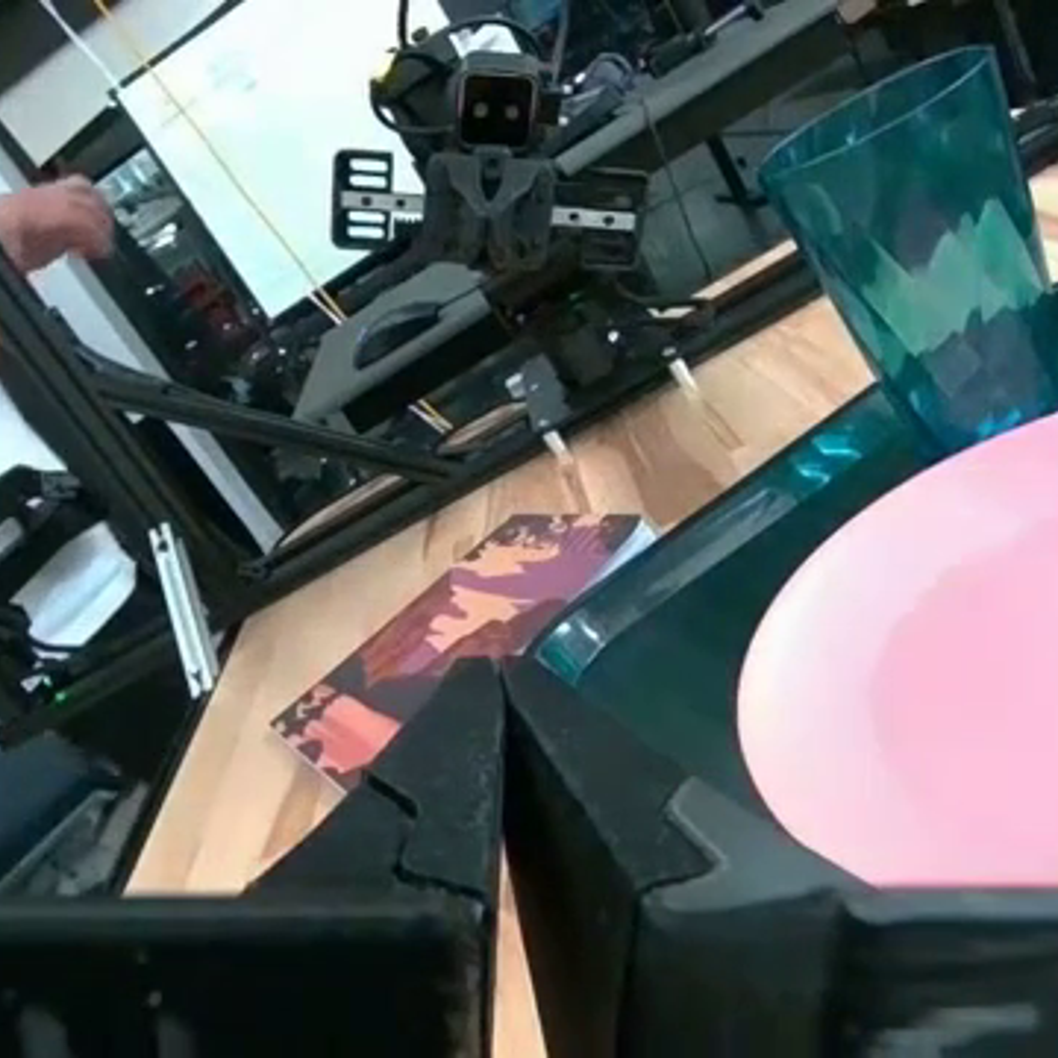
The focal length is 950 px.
How far away from the viewer does the cup near (897, 189) sit (cm)? A rough figure will do. Answer: 34cm from the camera.
The cup near (897, 189) — real length (cm)? A rough figure will do. Answer: 15cm or so.
